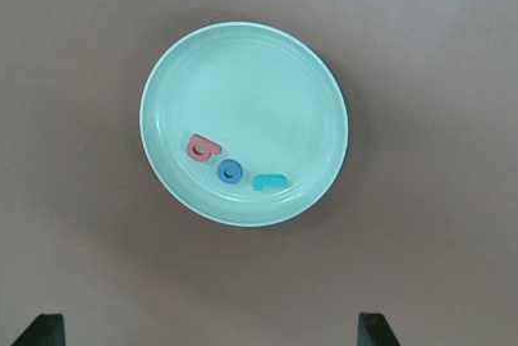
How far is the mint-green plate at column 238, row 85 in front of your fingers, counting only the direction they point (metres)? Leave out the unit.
0.318
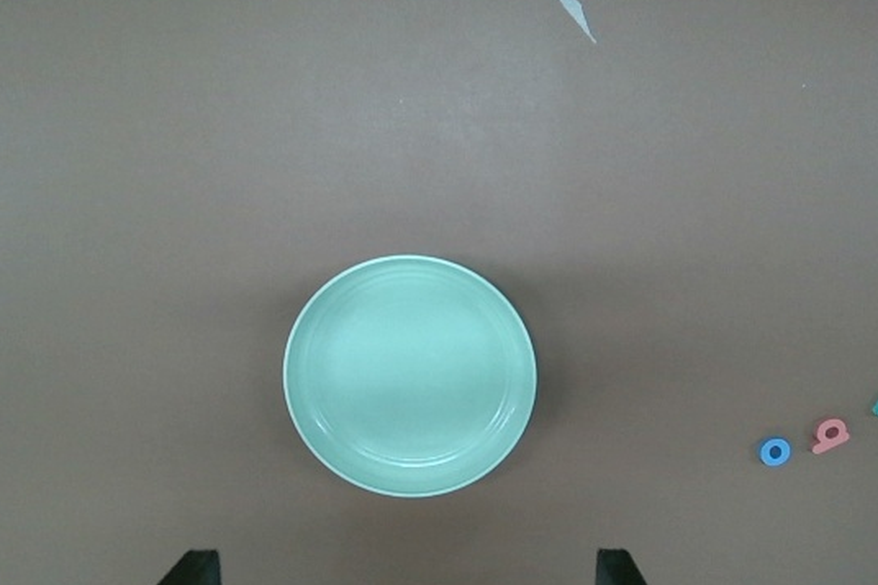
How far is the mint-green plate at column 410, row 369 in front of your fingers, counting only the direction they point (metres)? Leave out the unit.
0.354
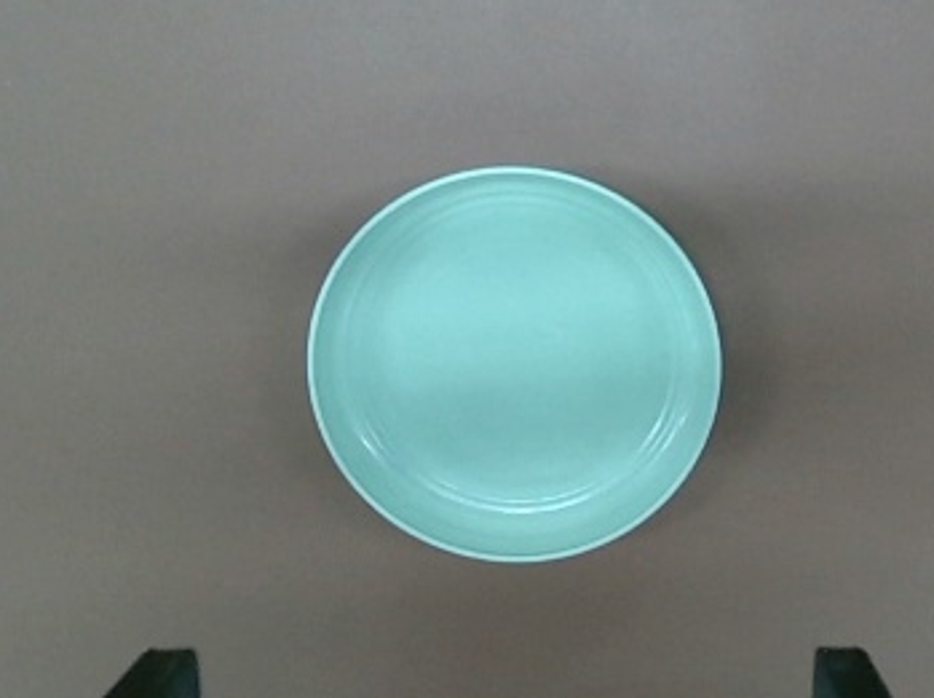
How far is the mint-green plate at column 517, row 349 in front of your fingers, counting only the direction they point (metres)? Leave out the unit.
0.353
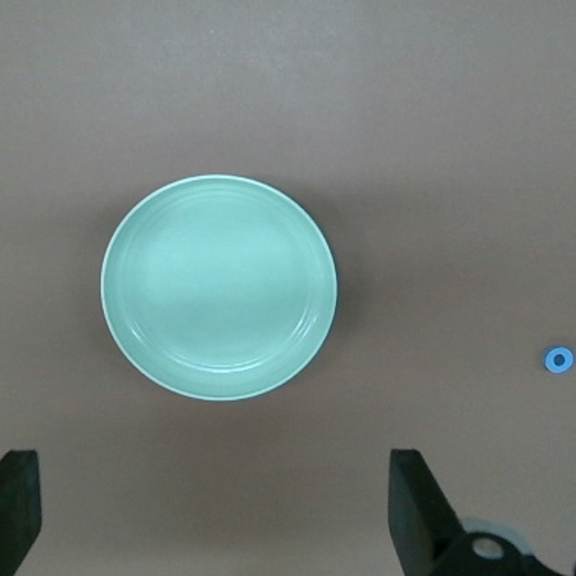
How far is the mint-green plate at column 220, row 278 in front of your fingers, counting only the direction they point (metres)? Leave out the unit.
0.353
